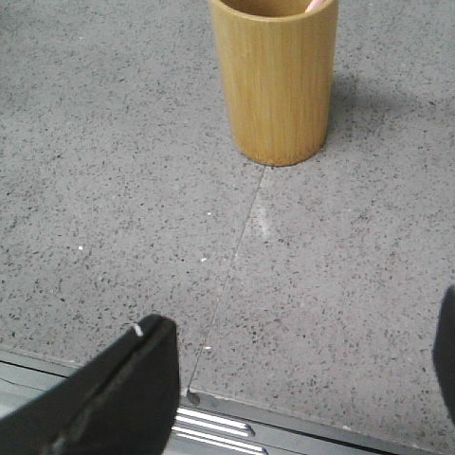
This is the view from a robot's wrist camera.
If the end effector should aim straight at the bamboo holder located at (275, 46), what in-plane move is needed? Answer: 1.6 centimeters left, then 6.8 centimeters up.
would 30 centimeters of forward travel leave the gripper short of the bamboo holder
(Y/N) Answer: N.
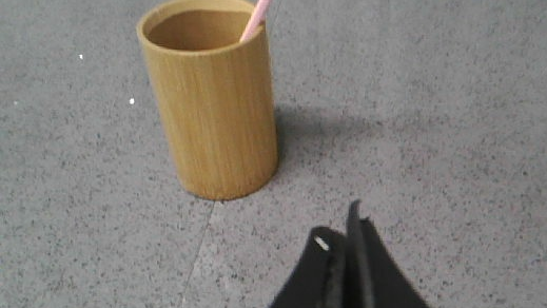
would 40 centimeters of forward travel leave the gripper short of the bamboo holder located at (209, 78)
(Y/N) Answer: N.
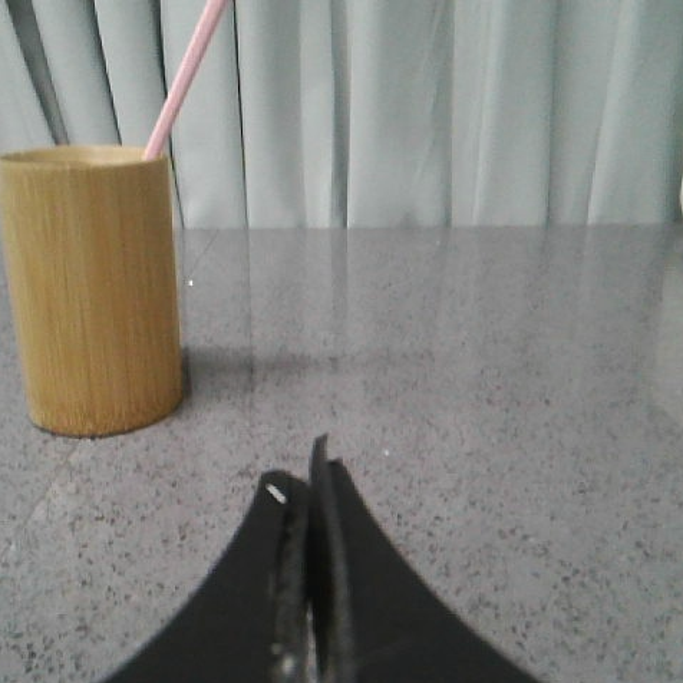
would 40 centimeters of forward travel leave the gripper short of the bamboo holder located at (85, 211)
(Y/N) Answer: N.
